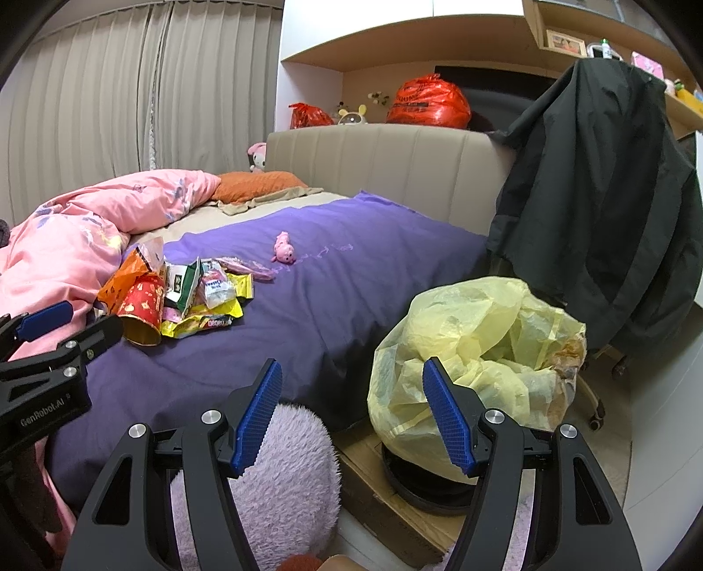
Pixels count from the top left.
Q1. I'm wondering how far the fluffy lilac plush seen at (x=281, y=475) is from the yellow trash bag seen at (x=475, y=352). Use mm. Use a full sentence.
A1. The distance separating the yellow trash bag seen at (x=475, y=352) and the fluffy lilac plush seen at (x=281, y=475) is roughly 210 mm.

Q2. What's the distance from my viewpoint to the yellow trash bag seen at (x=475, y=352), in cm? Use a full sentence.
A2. The yellow trash bag seen at (x=475, y=352) sits 22.7 cm from the camera.

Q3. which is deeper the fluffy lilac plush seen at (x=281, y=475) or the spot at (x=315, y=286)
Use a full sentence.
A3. Of the fluffy lilac plush seen at (x=281, y=475) and the spot at (x=315, y=286), the more remote from the camera is the spot at (x=315, y=286).

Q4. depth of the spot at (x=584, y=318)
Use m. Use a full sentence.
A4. The spot at (x=584, y=318) lies at roughly 0.423 m from the camera.

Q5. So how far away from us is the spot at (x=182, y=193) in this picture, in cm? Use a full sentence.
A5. The z-distance from the camera to the spot at (x=182, y=193) is 83.9 cm.

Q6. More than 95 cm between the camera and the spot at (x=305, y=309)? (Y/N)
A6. N

